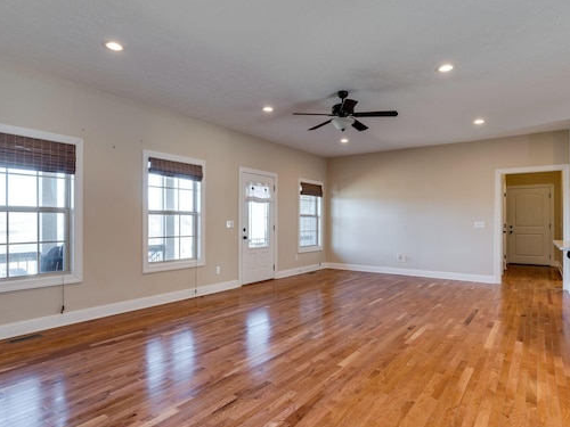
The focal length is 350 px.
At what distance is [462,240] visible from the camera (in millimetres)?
6794

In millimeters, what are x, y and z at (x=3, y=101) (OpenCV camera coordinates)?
(-2866, -1139, 3700)

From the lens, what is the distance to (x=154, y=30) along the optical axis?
2.98 metres

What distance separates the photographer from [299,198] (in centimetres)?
777

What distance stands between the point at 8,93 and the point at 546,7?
4.91 metres

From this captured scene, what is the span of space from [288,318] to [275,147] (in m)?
3.88

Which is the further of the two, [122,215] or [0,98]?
[122,215]

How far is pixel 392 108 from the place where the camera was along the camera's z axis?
4.84m

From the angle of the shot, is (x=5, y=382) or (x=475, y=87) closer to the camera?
(x=5, y=382)

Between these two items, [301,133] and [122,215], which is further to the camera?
[301,133]

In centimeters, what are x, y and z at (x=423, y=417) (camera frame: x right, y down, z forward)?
(87, 127, 211)

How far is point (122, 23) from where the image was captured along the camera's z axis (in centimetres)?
289

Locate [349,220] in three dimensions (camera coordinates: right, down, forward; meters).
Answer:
(1.56, 0.17, 8.31)

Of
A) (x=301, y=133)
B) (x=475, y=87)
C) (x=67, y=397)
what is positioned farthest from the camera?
(x=301, y=133)

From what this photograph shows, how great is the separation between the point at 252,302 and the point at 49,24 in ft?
12.6

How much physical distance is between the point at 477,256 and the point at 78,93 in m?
7.00

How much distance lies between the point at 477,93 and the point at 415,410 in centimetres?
374

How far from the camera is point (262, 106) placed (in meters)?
4.84

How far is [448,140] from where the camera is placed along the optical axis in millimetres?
6703

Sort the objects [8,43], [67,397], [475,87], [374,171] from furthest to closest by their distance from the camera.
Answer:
[374,171]
[475,87]
[8,43]
[67,397]

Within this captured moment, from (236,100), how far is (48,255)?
9.48 ft

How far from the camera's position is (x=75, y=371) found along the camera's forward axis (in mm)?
2815

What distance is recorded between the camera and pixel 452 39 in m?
2.98
